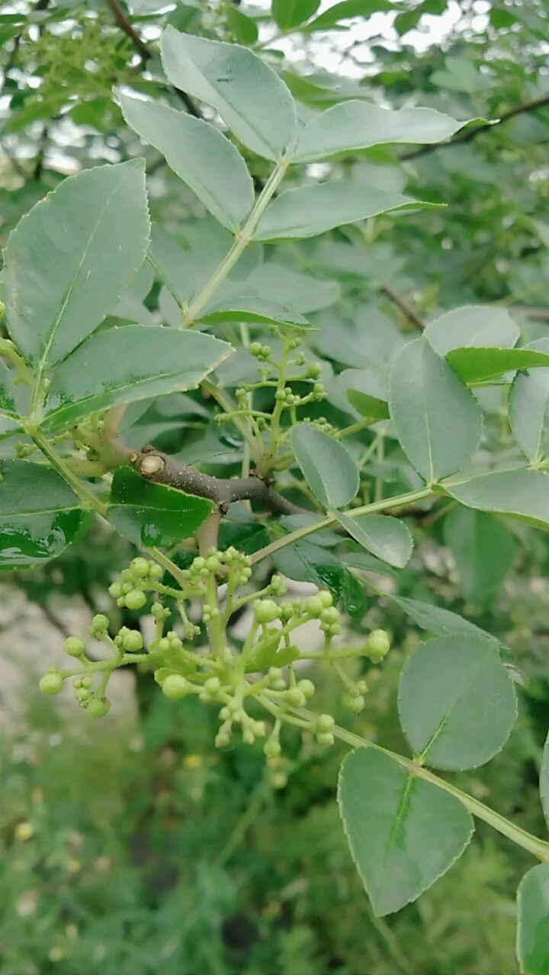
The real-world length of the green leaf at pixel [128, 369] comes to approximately 0.04m.
